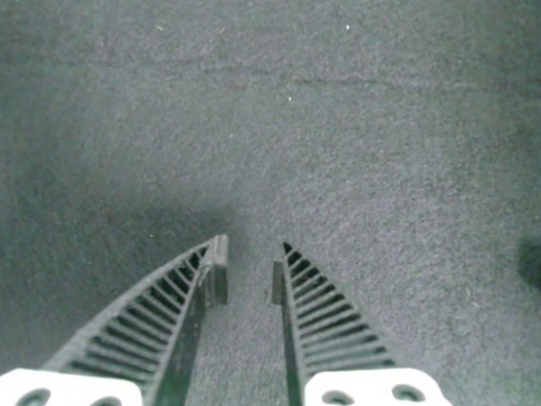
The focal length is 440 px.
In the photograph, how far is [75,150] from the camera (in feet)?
0.50

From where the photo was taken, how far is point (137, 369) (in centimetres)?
8.2

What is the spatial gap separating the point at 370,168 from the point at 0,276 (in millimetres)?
132

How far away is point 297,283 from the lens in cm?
10.7

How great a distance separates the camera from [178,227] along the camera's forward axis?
148 millimetres

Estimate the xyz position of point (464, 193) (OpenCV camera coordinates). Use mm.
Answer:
(66, -3, 153)

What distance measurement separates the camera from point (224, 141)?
15.4 centimetres

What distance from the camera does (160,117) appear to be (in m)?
0.15

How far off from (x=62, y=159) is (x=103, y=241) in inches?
1.30

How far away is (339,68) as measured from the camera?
0.16 meters

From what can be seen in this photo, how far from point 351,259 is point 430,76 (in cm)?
7.2

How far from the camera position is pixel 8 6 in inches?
6.31

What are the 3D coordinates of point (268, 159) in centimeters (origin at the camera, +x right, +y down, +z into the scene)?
(-0.1, -1.5, 15.3)

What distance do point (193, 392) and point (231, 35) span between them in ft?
0.41

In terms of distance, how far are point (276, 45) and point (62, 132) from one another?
0.275 feet

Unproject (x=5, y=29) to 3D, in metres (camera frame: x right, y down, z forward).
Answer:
(-0.100, -0.065, 0.159)

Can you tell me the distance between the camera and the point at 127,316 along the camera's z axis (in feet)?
0.30

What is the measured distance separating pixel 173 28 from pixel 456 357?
0.15m
